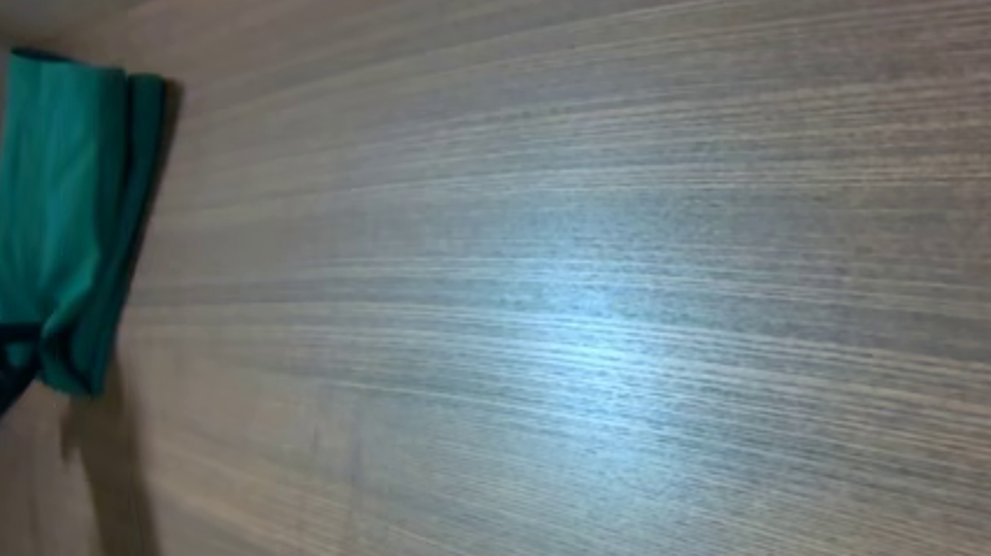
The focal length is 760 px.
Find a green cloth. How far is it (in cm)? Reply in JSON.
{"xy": [87, 112], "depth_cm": 54.3}
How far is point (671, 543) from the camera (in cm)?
28.4
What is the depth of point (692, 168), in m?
0.297
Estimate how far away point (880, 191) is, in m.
0.254
